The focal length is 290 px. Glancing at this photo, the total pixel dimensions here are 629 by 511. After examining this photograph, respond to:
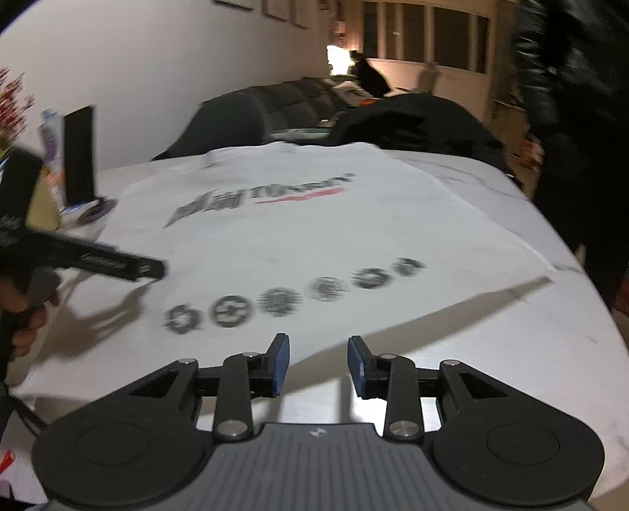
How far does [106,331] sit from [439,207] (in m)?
0.37

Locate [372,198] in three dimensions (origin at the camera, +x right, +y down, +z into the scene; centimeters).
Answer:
(6.8, -9.1, 34.6)

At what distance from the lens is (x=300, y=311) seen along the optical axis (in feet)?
0.69

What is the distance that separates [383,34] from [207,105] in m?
4.07

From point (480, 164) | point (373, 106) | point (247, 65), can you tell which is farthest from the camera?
point (247, 65)

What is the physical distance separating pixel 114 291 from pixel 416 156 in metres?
0.51

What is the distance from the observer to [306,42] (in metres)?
2.44

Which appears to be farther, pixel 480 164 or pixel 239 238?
pixel 480 164

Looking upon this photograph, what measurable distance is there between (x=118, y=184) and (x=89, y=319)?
1.367 feet

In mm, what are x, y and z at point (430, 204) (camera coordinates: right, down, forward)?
(140, -84, 334)

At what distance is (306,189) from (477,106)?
479.1cm

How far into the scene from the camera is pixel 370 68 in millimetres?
3154

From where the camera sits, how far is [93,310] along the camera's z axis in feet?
0.69

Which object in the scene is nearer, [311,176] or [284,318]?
[284,318]

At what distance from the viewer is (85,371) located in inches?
6.29

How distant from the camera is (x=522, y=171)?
263.1 centimetres

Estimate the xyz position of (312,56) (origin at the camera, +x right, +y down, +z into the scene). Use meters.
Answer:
(-0.043, -2.462, 2.683)

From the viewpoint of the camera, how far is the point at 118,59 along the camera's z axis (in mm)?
681

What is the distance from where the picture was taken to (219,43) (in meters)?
1.22

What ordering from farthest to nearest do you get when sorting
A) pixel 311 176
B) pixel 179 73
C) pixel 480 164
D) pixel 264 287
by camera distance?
1. pixel 179 73
2. pixel 480 164
3. pixel 311 176
4. pixel 264 287

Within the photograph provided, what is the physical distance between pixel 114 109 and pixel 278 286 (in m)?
1.08

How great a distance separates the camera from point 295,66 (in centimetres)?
230.8

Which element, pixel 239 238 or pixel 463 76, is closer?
pixel 239 238
